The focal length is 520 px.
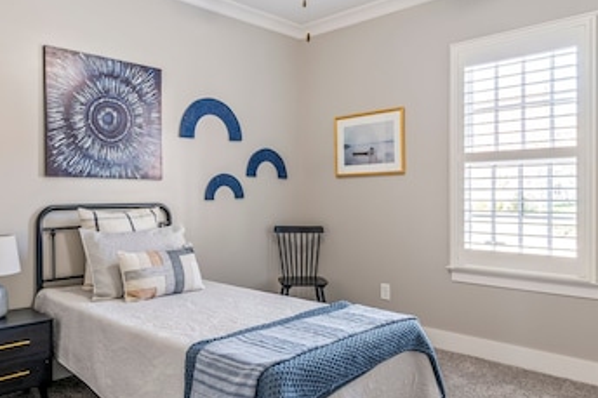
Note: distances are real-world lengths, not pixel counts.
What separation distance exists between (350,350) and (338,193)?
2604 mm

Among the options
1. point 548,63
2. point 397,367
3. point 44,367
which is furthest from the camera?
point 548,63

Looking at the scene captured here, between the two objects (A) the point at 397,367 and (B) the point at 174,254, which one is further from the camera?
(B) the point at 174,254

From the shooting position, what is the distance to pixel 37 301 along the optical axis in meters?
3.04

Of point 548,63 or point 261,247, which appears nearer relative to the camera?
point 548,63

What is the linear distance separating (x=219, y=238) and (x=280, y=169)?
89 cm

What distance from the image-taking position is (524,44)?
3400 mm

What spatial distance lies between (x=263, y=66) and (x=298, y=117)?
1.92ft

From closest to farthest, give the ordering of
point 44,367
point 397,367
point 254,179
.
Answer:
point 397,367, point 44,367, point 254,179

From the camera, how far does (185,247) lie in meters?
3.24

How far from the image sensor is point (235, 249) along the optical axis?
168 inches

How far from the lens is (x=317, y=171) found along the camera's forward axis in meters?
4.69

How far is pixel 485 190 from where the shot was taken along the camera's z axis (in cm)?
360

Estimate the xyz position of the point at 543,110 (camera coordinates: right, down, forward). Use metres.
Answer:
(1.56, -0.57, 3.33)

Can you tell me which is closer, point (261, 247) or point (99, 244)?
point (99, 244)

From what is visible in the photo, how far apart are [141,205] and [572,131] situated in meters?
2.87

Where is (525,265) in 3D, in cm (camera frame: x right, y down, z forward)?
(149, 43, 343)

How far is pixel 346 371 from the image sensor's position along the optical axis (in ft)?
6.42

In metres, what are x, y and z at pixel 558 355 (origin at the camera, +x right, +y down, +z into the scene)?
(1.65, 0.99, 3.32)

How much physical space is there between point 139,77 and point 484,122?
2421 millimetres

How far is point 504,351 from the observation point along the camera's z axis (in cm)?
354

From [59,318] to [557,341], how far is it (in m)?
3.01

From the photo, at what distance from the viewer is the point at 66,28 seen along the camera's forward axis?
3.25 metres
